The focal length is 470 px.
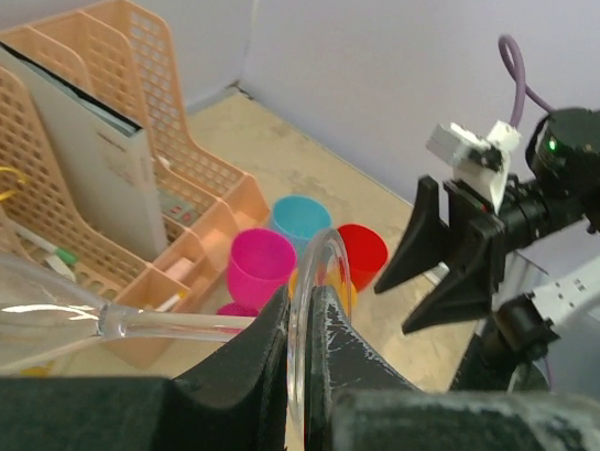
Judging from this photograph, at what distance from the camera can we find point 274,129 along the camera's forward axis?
1.05 metres

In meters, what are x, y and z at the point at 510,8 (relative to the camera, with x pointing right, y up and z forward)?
(0.349, 0.360, 0.750)

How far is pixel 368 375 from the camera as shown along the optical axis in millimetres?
81

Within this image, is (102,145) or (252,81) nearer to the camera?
(102,145)

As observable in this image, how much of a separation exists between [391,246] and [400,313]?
0.15 meters

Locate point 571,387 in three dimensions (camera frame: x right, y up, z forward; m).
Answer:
(0.462, -0.275, 0.771)

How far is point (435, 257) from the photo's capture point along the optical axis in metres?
0.47

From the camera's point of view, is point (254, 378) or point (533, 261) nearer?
point (254, 378)

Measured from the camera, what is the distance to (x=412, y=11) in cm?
84.6

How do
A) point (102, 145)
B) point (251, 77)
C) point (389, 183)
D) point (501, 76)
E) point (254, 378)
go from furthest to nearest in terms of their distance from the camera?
point (251, 77), point (389, 183), point (501, 76), point (102, 145), point (254, 378)

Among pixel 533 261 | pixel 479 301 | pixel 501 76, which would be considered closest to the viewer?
pixel 479 301

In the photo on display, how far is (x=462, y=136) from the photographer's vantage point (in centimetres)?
36.1

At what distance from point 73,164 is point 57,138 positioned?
0.04m

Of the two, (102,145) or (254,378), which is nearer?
(254,378)

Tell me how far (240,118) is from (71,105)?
1.907 ft

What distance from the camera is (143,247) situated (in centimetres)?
64.4

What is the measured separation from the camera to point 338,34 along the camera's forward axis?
3.135ft

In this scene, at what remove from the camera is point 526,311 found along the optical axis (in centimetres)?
66.3

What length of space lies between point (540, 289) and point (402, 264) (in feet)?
1.08

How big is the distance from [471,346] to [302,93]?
655 millimetres

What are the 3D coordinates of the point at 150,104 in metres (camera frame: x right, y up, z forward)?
(-0.246, 0.200, 0.795)

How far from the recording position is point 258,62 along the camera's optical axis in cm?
111.2

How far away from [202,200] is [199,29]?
0.38m
